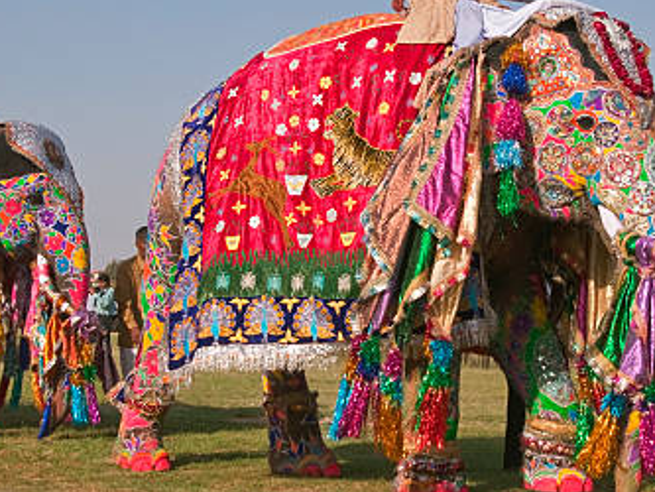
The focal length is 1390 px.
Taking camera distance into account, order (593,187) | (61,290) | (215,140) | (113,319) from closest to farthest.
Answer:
(593,187), (215,140), (61,290), (113,319)

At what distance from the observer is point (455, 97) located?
294 inches

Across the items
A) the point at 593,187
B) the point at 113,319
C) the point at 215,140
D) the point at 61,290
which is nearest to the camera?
the point at 593,187

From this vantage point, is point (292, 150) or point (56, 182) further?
point (56, 182)

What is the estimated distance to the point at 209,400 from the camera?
51.0 feet

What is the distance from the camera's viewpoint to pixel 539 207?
7.34m

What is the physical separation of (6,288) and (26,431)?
1.24 metres

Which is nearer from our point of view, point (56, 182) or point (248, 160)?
point (248, 160)

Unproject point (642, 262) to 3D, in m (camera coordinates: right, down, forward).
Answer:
(1.52, 0.08, 6.68)

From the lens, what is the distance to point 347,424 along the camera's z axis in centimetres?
741

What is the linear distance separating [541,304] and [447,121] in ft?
4.66

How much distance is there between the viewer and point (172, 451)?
10.5 m

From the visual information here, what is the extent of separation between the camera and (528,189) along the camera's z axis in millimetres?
7347

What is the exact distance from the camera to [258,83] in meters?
8.45

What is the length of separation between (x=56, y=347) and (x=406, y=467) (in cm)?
411

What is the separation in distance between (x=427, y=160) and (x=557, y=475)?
1964mm

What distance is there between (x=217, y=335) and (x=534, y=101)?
233 centimetres

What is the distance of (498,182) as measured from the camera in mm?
7440

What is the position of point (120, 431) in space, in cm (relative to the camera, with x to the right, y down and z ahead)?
(-140, 126, 946)

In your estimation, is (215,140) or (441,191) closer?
(441,191)

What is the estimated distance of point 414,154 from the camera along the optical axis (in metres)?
7.53

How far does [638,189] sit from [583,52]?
0.95m

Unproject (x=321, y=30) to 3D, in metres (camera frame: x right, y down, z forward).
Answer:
(-0.04, -1.33, 8.54)
